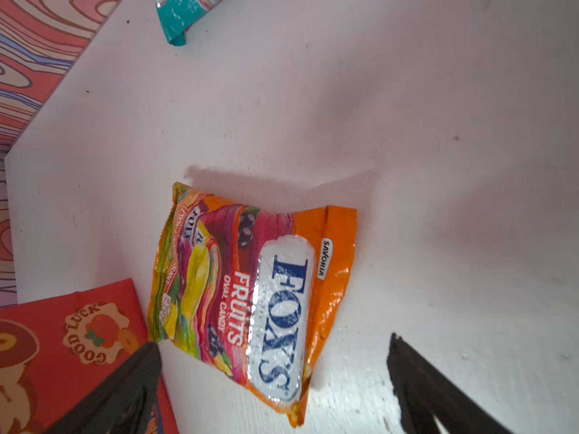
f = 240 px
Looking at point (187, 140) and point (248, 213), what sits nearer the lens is point (248, 213).
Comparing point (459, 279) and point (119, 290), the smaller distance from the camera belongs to point (459, 279).
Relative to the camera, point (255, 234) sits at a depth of 15.5 centimeters.
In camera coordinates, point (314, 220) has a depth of 14.9 centimeters.
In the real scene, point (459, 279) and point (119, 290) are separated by 29.4 centimeters, point to point.
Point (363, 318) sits 15.6 centimeters from the camera.
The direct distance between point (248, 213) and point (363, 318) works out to 9.7 centimeters.
